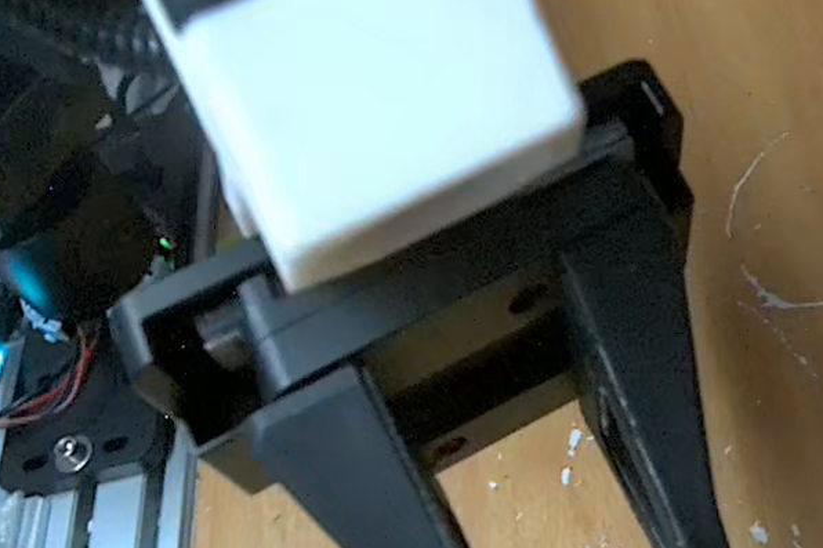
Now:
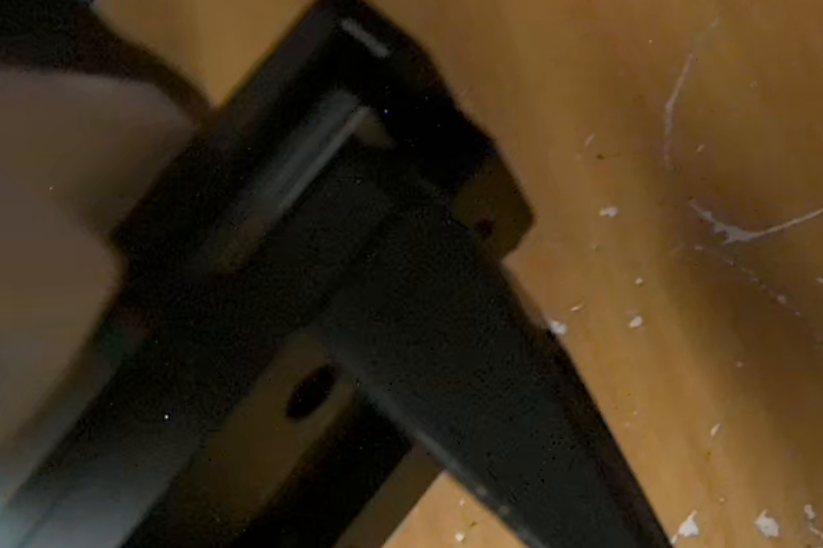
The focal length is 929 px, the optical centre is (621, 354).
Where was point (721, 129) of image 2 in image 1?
[776, 217]
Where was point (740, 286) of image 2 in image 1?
[770, 342]
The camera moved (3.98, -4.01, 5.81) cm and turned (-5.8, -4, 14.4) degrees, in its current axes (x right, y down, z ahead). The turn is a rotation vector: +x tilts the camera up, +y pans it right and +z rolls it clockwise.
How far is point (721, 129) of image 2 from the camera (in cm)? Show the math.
Same point in image 1: (776, 217)
Lens distortion: small, but non-square pixels can throw off triangulation
Depth ≈ 35.1 cm
